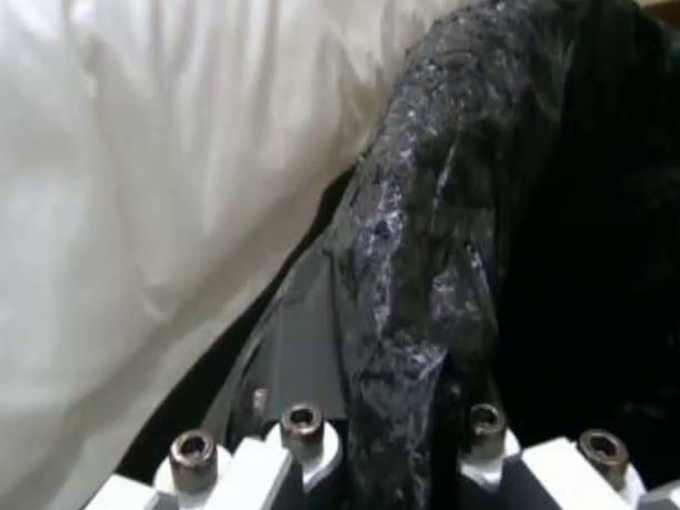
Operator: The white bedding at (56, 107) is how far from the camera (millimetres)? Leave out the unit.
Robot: 308
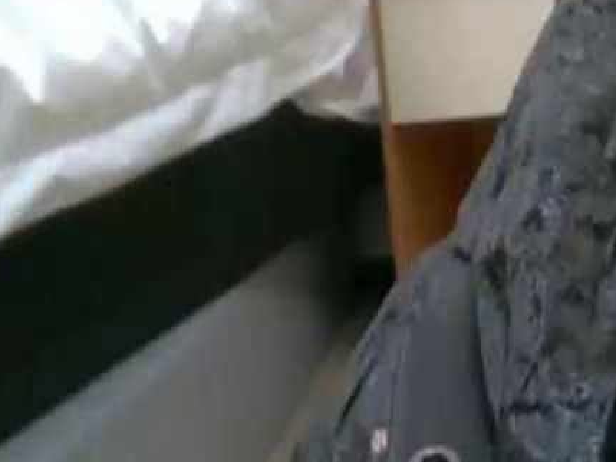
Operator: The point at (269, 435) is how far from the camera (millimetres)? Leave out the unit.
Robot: 848
